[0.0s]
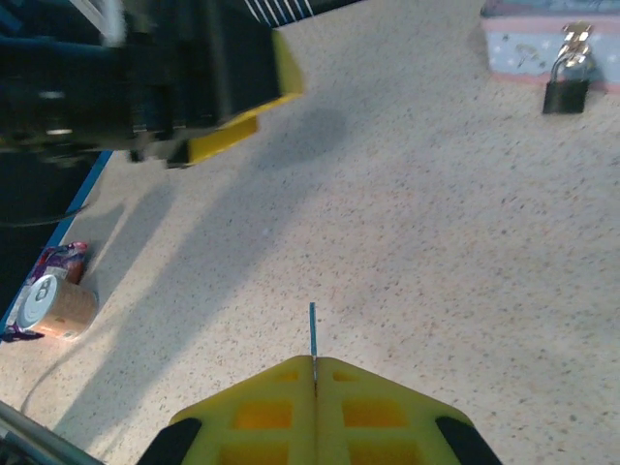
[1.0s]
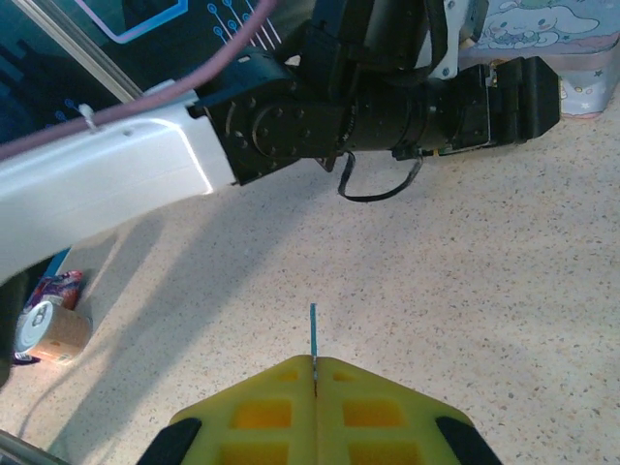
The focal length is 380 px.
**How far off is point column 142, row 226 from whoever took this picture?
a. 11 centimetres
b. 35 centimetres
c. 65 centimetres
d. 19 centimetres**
c

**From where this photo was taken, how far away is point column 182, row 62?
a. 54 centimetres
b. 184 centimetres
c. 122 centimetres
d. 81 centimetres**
d

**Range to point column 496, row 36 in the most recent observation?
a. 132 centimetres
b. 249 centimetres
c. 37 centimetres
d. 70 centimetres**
c

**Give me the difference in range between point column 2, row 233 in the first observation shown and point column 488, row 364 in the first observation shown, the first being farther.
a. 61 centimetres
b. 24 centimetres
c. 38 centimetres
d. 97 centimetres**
c

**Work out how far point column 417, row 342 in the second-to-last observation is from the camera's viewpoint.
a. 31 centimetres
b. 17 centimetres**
a

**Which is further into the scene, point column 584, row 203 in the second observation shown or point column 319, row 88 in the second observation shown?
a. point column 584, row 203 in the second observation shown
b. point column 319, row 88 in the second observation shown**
a

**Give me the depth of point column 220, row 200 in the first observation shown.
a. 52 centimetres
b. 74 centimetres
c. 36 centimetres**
a

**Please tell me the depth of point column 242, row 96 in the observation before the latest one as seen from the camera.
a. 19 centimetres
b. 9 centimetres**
a

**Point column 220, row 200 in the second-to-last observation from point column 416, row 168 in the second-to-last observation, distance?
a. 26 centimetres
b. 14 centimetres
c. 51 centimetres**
a

